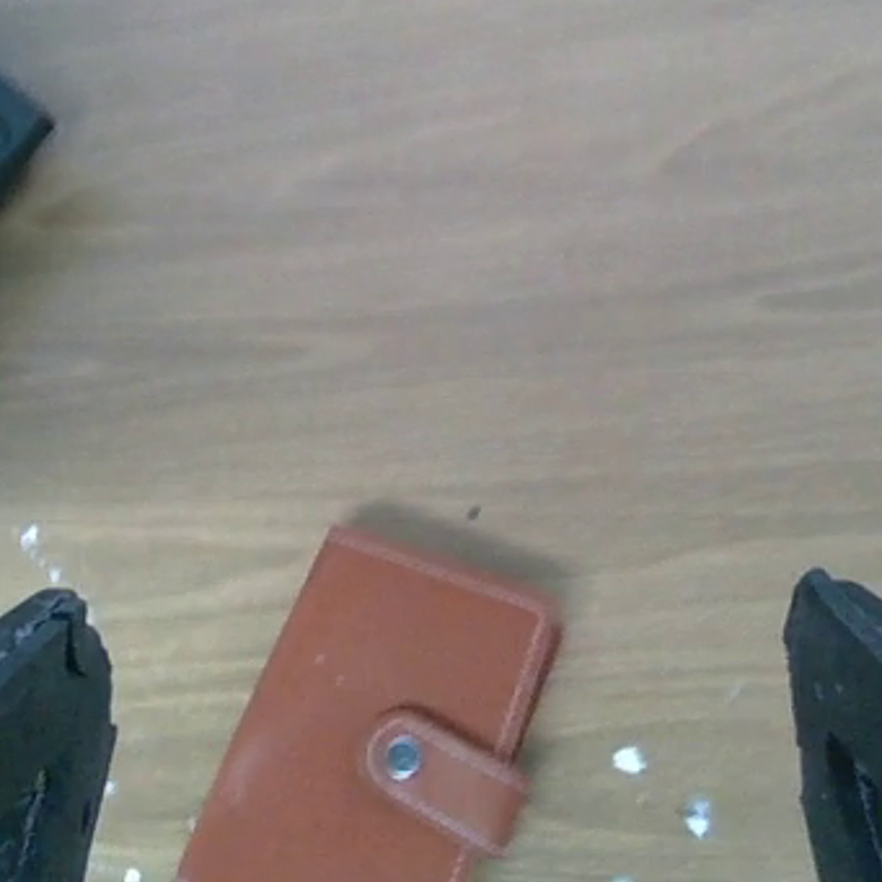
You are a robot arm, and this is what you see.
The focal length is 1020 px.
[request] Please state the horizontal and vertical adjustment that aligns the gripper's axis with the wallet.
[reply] Left by 20 mm, then down by 157 mm.
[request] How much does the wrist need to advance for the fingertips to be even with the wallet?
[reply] ~107 mm.
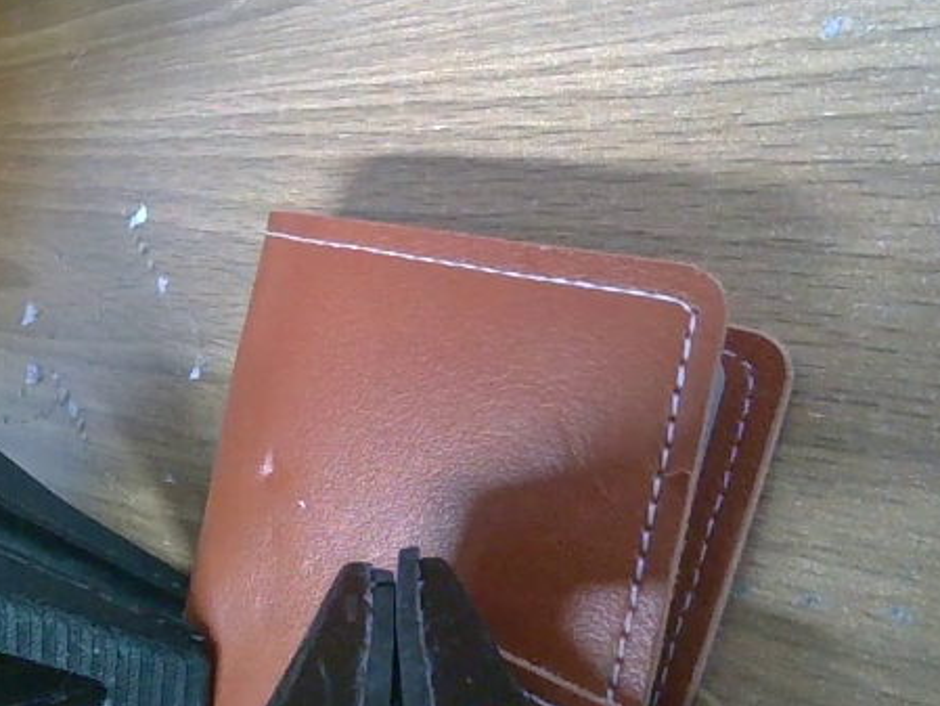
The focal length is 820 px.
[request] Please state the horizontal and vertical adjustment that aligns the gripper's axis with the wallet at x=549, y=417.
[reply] Right by 18 mm, then up by 19 mm.
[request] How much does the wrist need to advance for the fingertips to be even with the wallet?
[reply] ~12 mm.
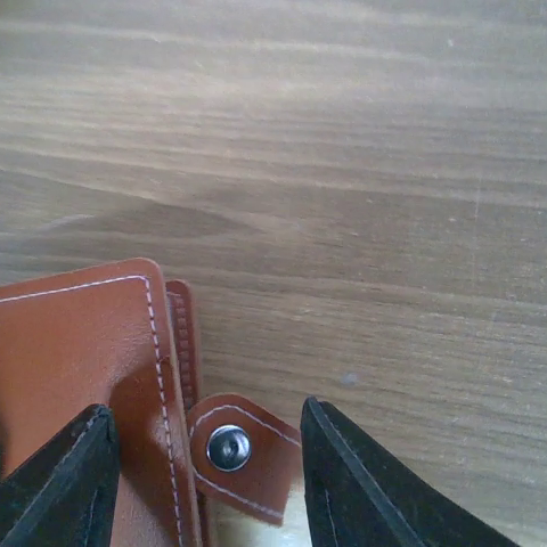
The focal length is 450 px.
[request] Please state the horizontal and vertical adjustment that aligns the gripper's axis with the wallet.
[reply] Left by 41 mm, then up by 9 mm.
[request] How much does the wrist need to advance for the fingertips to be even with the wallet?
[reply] ~15 mm.
